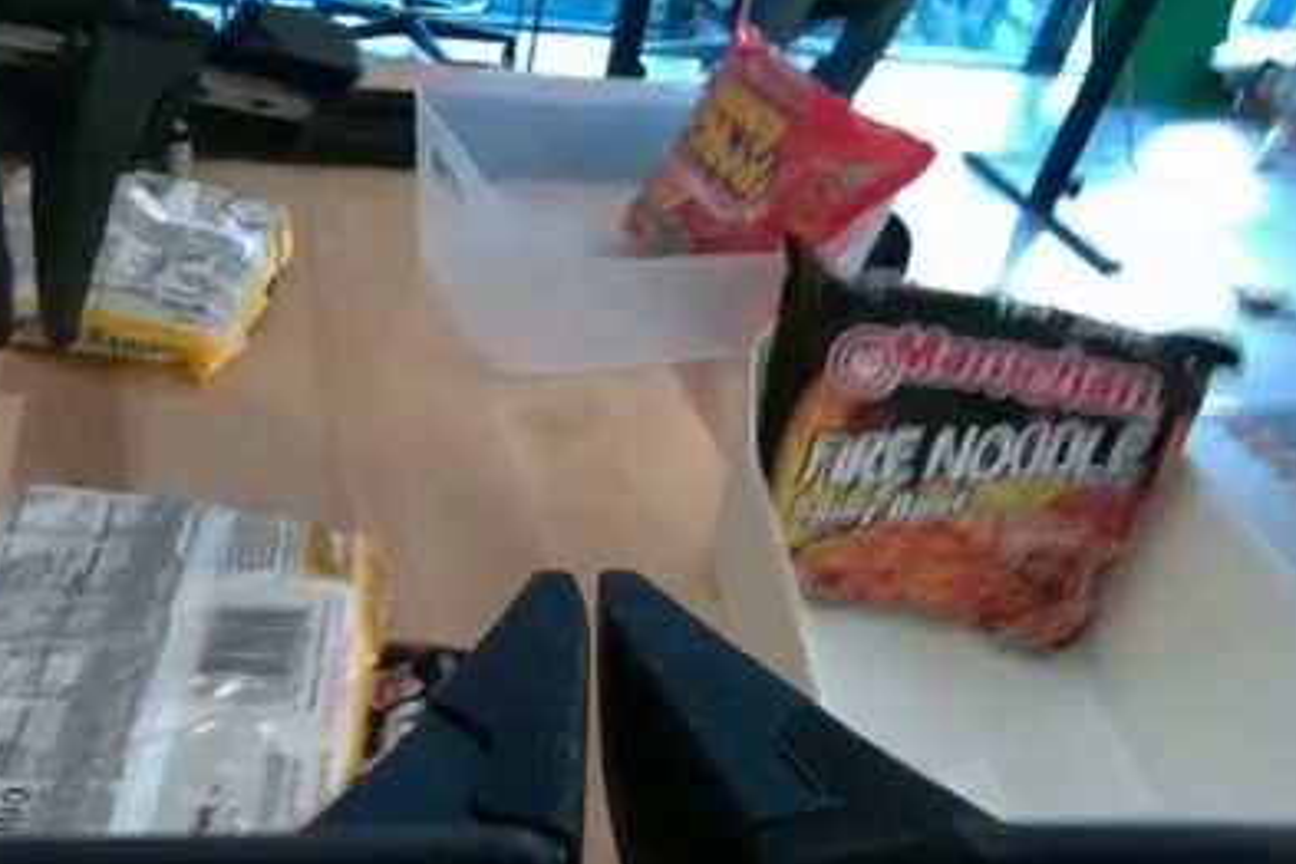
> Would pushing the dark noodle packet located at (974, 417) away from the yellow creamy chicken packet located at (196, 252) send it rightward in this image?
yes
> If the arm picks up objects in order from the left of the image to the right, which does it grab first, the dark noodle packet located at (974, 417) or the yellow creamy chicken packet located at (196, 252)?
the yellow creamy chicken packet
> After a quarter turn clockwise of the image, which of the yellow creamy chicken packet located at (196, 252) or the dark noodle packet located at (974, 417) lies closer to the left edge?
the dark noodle packet
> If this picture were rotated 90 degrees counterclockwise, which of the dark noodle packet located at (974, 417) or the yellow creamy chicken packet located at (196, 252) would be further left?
the yellow creamy chicken packet
